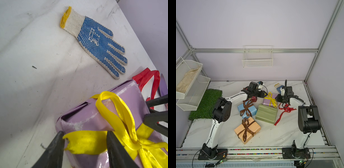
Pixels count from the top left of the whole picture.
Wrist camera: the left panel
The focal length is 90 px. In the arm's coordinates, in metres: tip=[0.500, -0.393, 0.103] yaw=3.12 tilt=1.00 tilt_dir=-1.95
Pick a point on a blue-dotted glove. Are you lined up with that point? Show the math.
Blue-dotted glove: at (97, 42)
Going straight down, the gripper lands at: (87, 136)
Gap right in the image: about 0.064 m
Gap up in the image: about 0.206 m
Image right, in the arm's axes = (cos(yaw), sin(yaw)) = (cos(3.12), sin(3.12)) = (-1.000, 0.022)
Image up, in the arm's axes = (-sin(yaw), cos(yaw)) = (-0.022, -1.000)
Move = gap right * image right + gap up * image up = 0.064 * (-1.000, 0.022) + 0.206 * (-0.022, -1.000) = (-0.069, -0.205) m
Goal = tip + move = (0.500, -0.393) + (-0.069, -0.205) = (0.431, -0.598) m
Length of the move = sqrt((-0.069)^2 + (-0.205)^2) = 0.216 m
Lined up (within 0.02 m)? 0.216 >= 0.02, so no
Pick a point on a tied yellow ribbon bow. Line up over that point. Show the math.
Tied yellow ribbon bow: at (129, 130)
Going straight down, the gripper lands at: (87, 136)
Gap right in the image: about 0.049 m
Gap up in the image: about 0.005 m
Image right, in the arm's axes = (cos(yaw), sin(yaw)) = (cos(3.12), sin(3.12)) = (-1.000, 0.022)
Image up, in the arm's axes = (-sin(yaw), cos(yaw)) = (-0.022, -1.000)
Move = gap right * image right + gap up * image up = 0.049 * (-1.000, 0.022) + 0.005 * (-0.022, -1.000) = (-0.049, -0.004) m
Goal = tip + move = (0.500, -0.393) + (-0.049, -0.004) = (0.451, -0.397) m
Length of the move = sqrt((-0.049)^2 + (-0.004)^2) = 0.049 m
Already lined up (within 0.02 m)? 0.049 >= 0.02, so no
